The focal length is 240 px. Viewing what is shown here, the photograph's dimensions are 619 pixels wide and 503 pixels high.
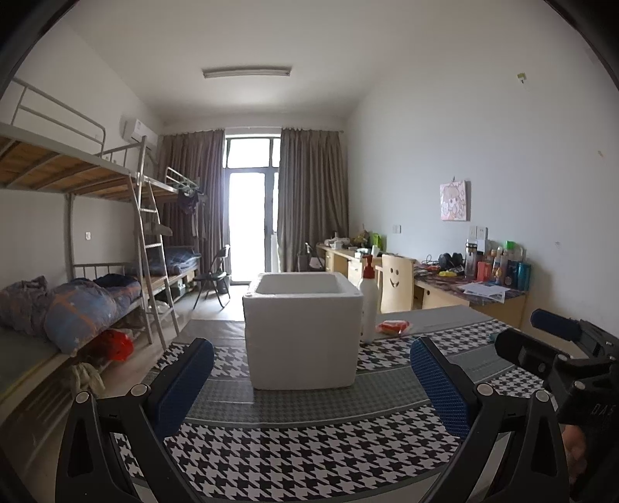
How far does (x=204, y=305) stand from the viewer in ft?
9.400

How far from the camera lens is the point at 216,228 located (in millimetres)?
3587

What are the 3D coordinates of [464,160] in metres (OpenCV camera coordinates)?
(1.112, -0.791, 1.333)

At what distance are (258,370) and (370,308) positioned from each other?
0.910 feet

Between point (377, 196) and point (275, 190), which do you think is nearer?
point (377, 196)

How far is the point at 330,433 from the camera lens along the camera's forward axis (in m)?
0.254

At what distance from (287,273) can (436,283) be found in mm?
923

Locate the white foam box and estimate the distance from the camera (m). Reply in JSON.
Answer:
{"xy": [304, 329], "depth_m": 0.327}

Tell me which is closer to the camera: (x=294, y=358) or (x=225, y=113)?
(x=294, y=358)

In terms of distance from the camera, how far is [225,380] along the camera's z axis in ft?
1.186

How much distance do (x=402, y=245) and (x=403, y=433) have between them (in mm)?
2293

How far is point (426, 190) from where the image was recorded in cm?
184.7

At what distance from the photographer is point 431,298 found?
1.077 m

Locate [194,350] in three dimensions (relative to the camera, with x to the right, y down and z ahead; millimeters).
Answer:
(-51, 35, 91)

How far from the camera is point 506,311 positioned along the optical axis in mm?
857

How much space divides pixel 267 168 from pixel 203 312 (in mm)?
2592

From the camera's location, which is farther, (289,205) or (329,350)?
(289,205)

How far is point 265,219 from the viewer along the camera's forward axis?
12.881 ft
